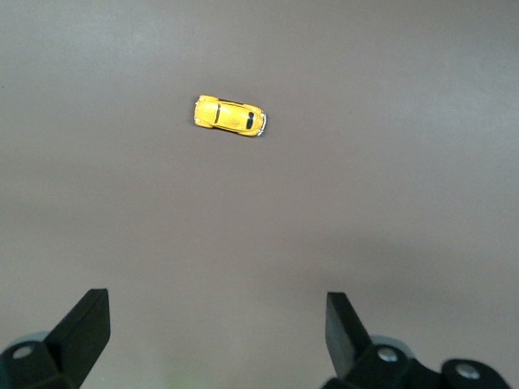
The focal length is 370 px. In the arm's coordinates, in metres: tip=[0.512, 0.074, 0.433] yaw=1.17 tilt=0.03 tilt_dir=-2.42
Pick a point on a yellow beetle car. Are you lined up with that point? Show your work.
Yellow beetle car: at (214, 113)
Where the gripper would land: (243, 173)
Offset right in the picture ≈ -0.041 m
Offset up in the picture ≈ 0.097 m
Picture right, in the arm's axes = (cos(yaw), sin(yaw)) = (cos(1.17), sin(1.17)) = (0.390, 0.921)
Picture up, in the arm's axes = (-sin(yaw), cos(yaw)) = (-0.921, 0.390)
Move = offset right * picture right + offset up * picture up = -0.041 * (0.390, 0.921) + 0.097 * (-0.921, 0.390) = (-0.105, 0.000) m
Goal = tip + move = (0.512, 0.074) + (-0.105, 0.000) = (0.407, 0.074) m
Distance to move = sqrt((-0.105)^2 + 0.000^2) = 0.105 m
Lined up (within 0.02 m)? 0.105 >= 0.02, so no
